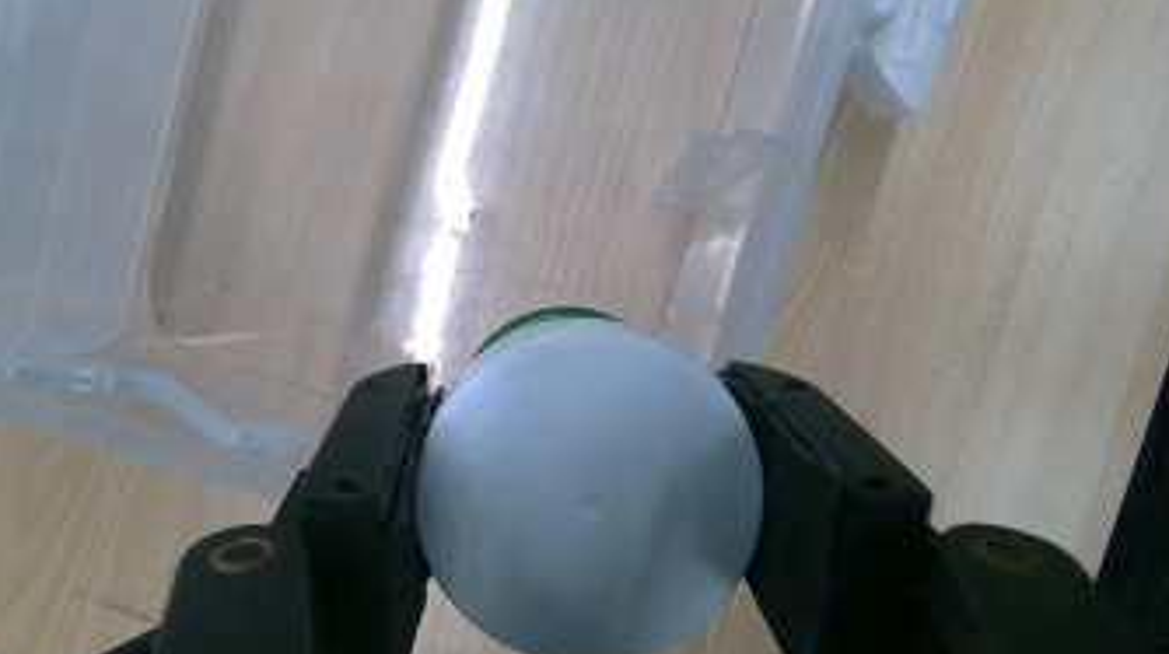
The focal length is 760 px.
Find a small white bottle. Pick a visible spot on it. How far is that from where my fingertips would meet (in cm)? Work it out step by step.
Where the fingertips would meet: pixel (562, 432), depth ≈ 11.4 cm
Small white bottle: pixel (589, 494), depth ≈ 8.0 cm
Forward = object depth − fingertip depth = 8.0 − 11.4 = -3.4 cm
Right of the fingertips ≈ 0.0 cm
Down from the fingertips ≈ 0.5 cm
Distance = √(forward² + right² + down²) = √((-3.4)² + 0.0² + 0.5²) = 3.4 cm
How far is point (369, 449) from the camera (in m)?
0.081
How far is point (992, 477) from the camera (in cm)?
24.6
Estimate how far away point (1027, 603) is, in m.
0.062
